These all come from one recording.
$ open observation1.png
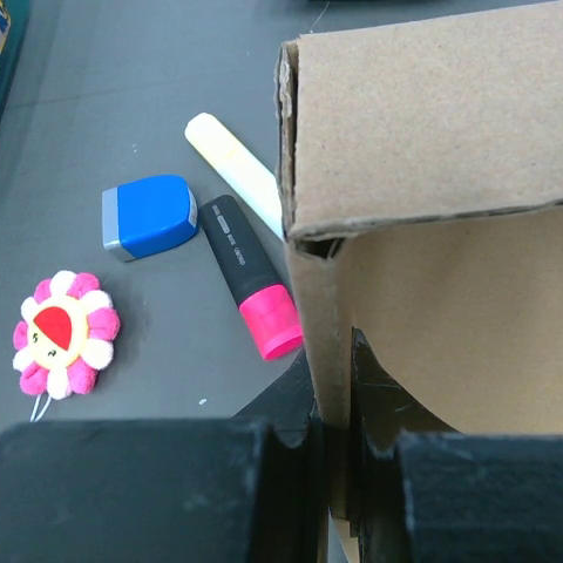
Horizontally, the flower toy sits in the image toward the left.
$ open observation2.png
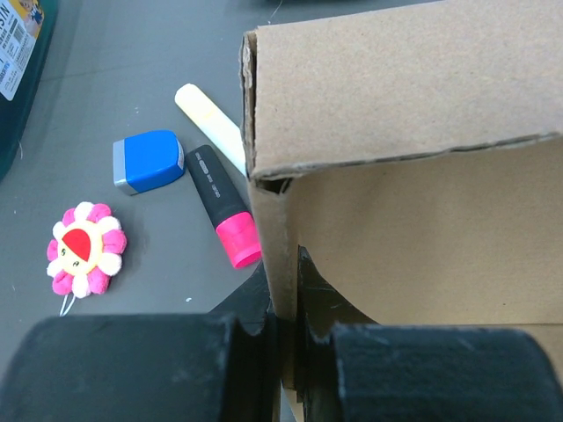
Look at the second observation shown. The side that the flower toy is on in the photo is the left.
